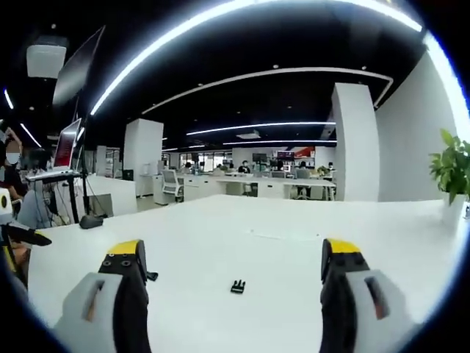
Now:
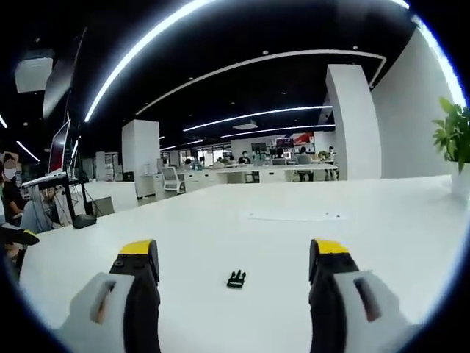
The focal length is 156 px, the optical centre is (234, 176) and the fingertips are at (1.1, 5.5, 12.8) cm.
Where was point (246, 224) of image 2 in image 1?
[247, 239]
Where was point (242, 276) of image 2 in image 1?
[242, 285]
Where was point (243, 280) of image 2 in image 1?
[243, 288]
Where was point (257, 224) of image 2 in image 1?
[255, 241]
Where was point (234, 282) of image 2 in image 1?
[236, 289]
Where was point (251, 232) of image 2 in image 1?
[250, 248]
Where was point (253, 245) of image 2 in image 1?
[252, 259]
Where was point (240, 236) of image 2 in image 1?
[240, 250]
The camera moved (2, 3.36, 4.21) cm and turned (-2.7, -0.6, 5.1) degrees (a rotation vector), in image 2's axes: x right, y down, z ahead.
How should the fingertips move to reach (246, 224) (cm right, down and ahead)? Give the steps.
Match in image 1: (247, 239)
Lens distortion: small
Without the rotation = (247, 239) rotated by (2.7, 0.6, -5.1) degrees = (254, 229)
Parallax in x = 254 - 246 = 8 px, too small to triangulate
Depth: about 35.2 cm
Right of the camera: about 2.8 cm
Down from the camera: about 11.4 cm
From the fingertips = (right, down, depth) - fingertips = (2.8, 11.4, 35.2) - (1.1, 5.5, 12.8) = (1.7, 5.9, 22.4) cm
Between the fingers? no
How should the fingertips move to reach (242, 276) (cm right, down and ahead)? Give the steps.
Match in image 1: (242, 285)
Lens distortion: too large to triangulate
Depth: about 16.8 cm
Right of the camera: about 1.0 cm
Down from the camera: about 12.8 cm
From the fingertips = (right, down, depth) - fingertips = (1.0, 12.8, 16.8) - (1.1, 5.5, 12.8) = (-0.1, 7.3, 4.0) cm
Between the fingers? no
